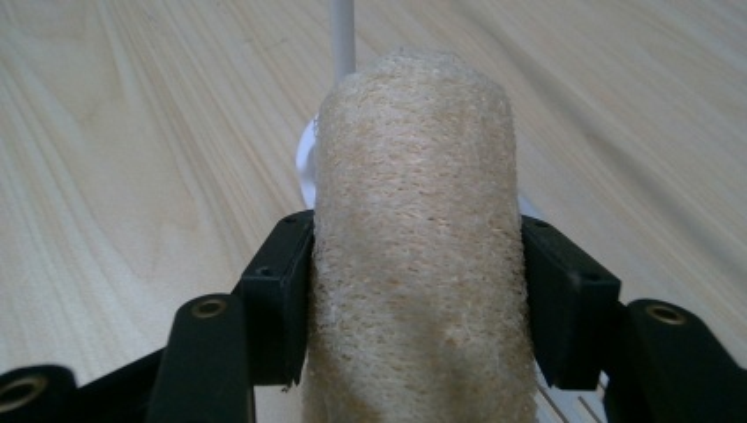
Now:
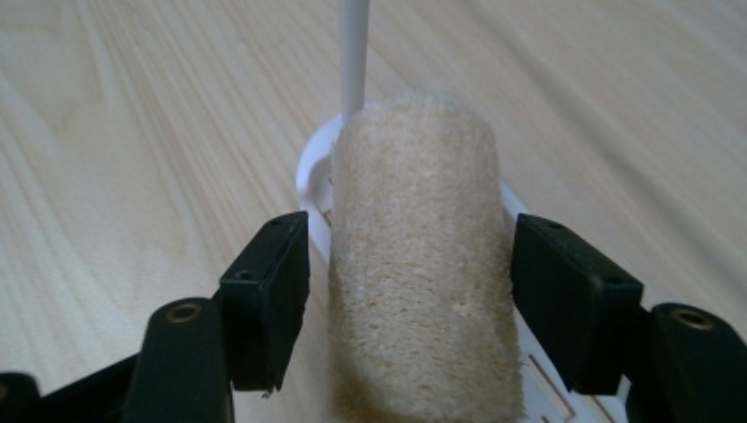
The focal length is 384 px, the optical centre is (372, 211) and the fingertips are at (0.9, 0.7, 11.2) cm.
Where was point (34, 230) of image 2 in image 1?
[64, 211]
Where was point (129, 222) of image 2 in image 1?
[147, 203]
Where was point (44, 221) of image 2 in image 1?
[73, 203]
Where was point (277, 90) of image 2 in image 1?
[279, 84]
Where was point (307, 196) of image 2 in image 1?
[306, 174]
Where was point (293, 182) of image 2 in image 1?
[294, 164]
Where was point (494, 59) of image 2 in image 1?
[480, 50]
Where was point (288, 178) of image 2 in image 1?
[289, 161]
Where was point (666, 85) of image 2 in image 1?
[646, 70]
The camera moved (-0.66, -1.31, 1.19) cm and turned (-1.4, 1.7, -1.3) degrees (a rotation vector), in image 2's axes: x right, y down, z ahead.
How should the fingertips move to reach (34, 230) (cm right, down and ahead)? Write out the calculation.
In image 1: (64, 211)
Lens distortion: small
Corrected for the turn = (64, 211) rotated by (1.4, -1.7, 1.3) degrees = (45, 194)
Parallax in y = 194 - 230 = -36 px
Pixels from centre = 194 - 211 = -17 px
Depth = (focal length · move down - pixels from centre · move ahead) / parallax = (384 · (-1.31) - (-17) · 1.19) / (-36) = (-503.04 - (-20.23)) / (-36) = -482.81 / (-36) = 13.4 cm
Right of the camera = (x - centre x) · depth / focal length = (34 - 372) · 13.4 / 384 = -11.8 cm
Down from the camera = (y - centre y) · depth / focal length = (230 - 211) · 13.4 / 384 = 0.7 cm
From the fingertips = (right, down, depth) - fingertips = (-11.8, 0.7, 13.4) - (0.9, 0.7, 11.2) = (-12.7, 0.0, 2.2) cm
If I closed now, would that point be between the fingertips? no
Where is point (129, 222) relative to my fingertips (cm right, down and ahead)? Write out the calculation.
In image 1: (147, 203)
Lens distortion: small
Corrected for the turn = (147, 203) rotated by (1.4, -1.7, 1.3) degrees = (132, 188)
Parallax in y = 188 - 222 = -34 px
Pixels from centre = 188 - 211 = -23 px
Depth = (focal length · move down - pixels from centre · move ahead) / parallax = (384 · (-1.31) - (-23) · 1.19) / (-34) = (-503.04 - (-27.37)) / (-34) = -475.67 / (-34) = 14.0 cm
Right of the camera = (x - centre x) · depth / focal length = (129 - 372) · 14.0 / 384 = -8.9 cm
Down from the camera = (y - centre y) · depth / focal length = (222 - 211) · 14.0 / 384 = 0.4 cm
From the fingertips = (right, down, depth) - fingertips = (-8.9, 0.4, 14.0) - (0.9, 0.7, 11.2) = (-9.8, -0.3, 2.8) cm
If I closed now, would that point be between the fingertips? no
